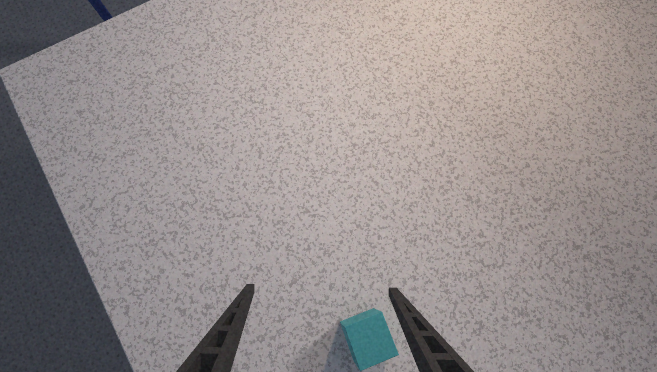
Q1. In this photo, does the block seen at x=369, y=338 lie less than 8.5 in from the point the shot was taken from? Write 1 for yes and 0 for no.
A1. 0

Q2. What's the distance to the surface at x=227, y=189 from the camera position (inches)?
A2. 15.7 in.

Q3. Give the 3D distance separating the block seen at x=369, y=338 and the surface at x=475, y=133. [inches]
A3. 11.9 in.

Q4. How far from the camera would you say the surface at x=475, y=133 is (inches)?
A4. 17.7 in.

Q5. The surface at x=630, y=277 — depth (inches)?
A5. 16.3 in.

